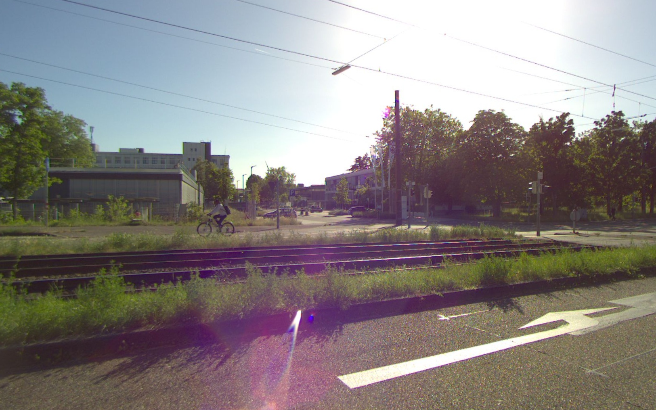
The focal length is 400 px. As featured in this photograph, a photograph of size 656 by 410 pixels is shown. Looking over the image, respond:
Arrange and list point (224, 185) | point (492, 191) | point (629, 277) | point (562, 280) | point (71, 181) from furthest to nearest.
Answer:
point (492, 191) → point (71, 181) → point (224, 185) → point (629, 277) → point (562, 280)

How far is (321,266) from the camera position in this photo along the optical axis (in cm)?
924

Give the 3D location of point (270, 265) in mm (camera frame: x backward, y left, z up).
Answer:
(-8702, 1218, -1258)

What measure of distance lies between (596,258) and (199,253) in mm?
9725

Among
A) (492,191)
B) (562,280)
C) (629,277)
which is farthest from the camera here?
(492,191)

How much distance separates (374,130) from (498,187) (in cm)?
2675

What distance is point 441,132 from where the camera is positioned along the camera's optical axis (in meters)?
60.0

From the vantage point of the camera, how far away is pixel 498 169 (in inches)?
1691

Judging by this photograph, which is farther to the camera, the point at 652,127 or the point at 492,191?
the point at 652,127

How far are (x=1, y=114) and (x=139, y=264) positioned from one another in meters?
20.2

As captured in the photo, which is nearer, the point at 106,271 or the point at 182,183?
the point at 106,271

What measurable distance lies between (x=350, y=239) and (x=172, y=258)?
6.07 metres

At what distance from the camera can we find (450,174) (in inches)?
1854

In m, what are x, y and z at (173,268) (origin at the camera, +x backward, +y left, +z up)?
(-8.48, 3.17, -1.26)

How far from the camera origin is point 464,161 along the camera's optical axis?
1776 inches

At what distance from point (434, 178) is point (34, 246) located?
5190 centimetres

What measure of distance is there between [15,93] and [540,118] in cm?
4652

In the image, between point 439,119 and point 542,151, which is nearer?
point 542,151

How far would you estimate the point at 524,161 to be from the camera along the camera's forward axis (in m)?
43.2

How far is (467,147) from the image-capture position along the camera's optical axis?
45234 mm

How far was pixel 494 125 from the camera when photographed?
44959mm

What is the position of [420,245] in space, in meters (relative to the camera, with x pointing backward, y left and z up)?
(-12.69, -3.00, -1.26)

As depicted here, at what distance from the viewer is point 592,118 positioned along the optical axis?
169 ft
